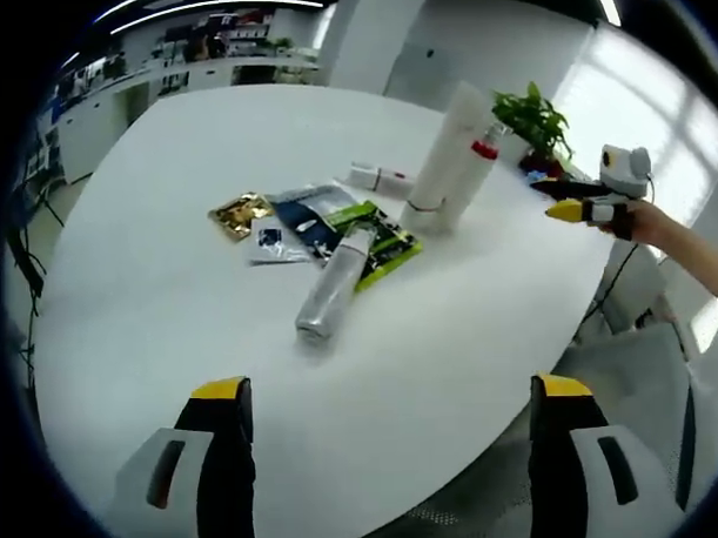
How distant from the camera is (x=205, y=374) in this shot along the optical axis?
0.141 metres

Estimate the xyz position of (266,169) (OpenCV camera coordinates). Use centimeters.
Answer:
(-13.4, -14.0, 31.7)

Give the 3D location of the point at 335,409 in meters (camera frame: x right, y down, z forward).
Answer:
(-0.018, 0.096, 0.152)

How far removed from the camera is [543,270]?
34.2cm

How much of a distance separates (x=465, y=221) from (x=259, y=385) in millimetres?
354

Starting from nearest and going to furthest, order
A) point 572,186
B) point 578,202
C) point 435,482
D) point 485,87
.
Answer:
point 435,482 → point 578,202 → point 572,186 → point 485,87

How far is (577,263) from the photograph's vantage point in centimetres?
42.1

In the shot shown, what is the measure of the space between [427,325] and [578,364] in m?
0.225

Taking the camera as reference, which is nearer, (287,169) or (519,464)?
(519,464)

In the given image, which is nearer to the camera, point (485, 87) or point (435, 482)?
point (435, 482)

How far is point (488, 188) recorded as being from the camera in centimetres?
50.4

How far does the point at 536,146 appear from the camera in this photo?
0.711m

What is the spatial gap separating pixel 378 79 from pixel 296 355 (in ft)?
10.134

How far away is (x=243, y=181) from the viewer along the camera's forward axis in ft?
0.943

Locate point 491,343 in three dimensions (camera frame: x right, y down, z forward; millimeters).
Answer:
(134, 76, 220)

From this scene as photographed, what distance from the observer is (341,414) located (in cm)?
15.1

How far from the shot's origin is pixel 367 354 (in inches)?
7.33

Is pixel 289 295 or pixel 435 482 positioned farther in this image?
pixel 289 295

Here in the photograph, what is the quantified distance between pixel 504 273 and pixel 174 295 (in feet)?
1.264

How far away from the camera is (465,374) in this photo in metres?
0.191

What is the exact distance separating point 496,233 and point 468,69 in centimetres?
276.3

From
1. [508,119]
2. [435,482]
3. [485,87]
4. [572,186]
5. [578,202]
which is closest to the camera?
[435,482]

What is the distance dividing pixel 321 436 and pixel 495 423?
0.147 meters
